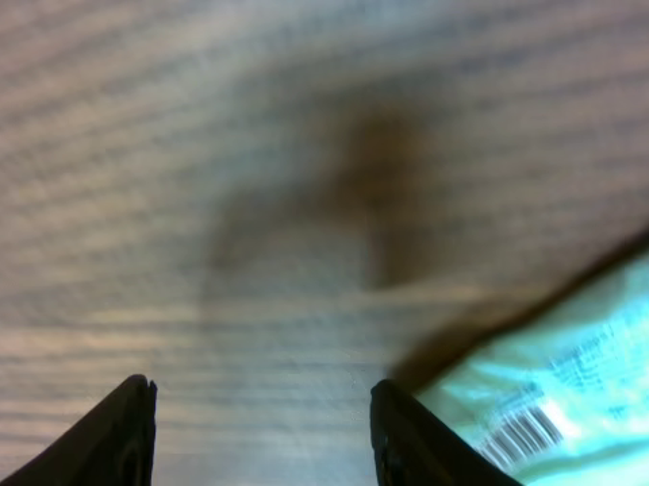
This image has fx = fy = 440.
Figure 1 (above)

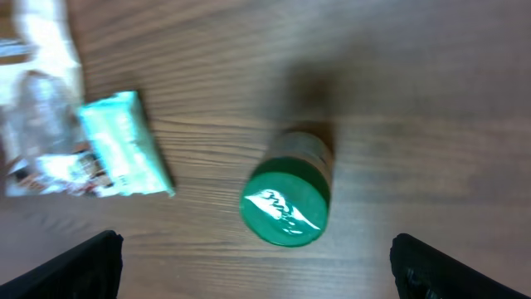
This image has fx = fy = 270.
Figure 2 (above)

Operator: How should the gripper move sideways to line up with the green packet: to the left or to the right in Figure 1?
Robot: right
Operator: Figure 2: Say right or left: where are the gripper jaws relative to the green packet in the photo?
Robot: right
